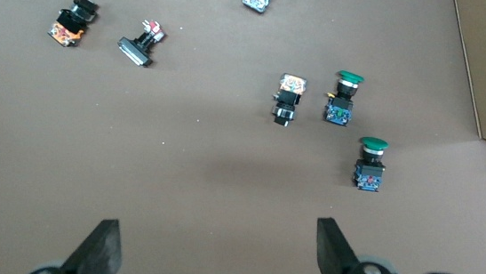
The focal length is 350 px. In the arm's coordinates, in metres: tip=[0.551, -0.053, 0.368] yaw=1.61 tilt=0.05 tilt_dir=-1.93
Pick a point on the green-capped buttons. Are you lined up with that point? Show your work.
Green-capped buttons: pixel (371, 163)
Going straight down, the gripper lands at: (247, 112)
Offset right in the picture ≈ 0.188 m
Offset up in the picture ≈ -0.076 m
Picture right, in the arm's axes = (cos(yaw), sin(yaw)) = (cos(1.61), sin(1.61)) = (-0.039, 0.999)
Picture up, in the arm's axes = (-sin(yaw), cos(yaw)) = (-0.999, -0.039)
Move = offset right × picture right + offset up × picture up = 0.188 × (-0.039, 0.999) + (-0.076) × (-0.999, -0.039) = (0.069, 0.191) m
New position = tip + move = (0.551, -0.053) + (0.069, 0.191) = (0.620, 0.138) m
Length of the move = √(0.069² + 0.191²) = 0.203 m
Lined up (within 0.02 m)? 0.203 ≥ 0.02, so no
